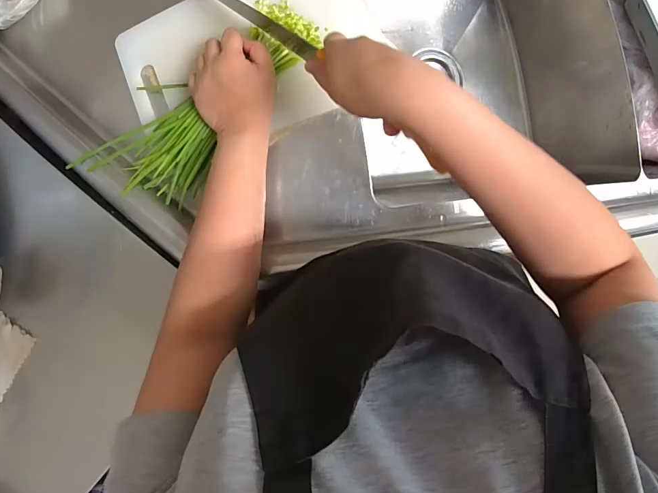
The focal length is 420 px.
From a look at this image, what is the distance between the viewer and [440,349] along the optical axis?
0.790 feet

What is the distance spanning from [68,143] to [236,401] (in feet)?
1.208

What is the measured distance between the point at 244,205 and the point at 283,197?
15.6 centimetres

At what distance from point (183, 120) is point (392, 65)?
0.845 feet

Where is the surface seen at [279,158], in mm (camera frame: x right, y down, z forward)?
(-59, -108, 504)

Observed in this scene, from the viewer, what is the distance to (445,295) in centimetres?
22.6

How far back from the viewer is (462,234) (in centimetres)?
45.7

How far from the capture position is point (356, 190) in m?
0.475

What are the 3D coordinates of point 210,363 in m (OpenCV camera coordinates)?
(-0.089, 0.090, 0.301)

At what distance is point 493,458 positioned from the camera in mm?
173

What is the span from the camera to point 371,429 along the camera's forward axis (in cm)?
20.7

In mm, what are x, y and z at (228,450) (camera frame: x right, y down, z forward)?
(-51, 113, 207)

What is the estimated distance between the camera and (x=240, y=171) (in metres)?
0.384

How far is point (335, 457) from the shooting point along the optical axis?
199 mm

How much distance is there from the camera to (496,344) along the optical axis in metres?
0.205

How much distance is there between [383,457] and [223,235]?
243 millimetres
